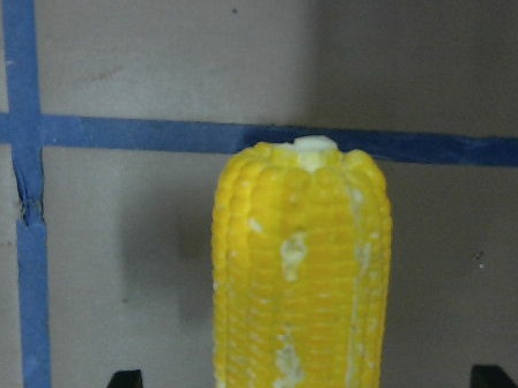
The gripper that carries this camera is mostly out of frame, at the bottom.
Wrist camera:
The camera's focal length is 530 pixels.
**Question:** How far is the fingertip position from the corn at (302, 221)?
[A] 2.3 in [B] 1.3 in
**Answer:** A

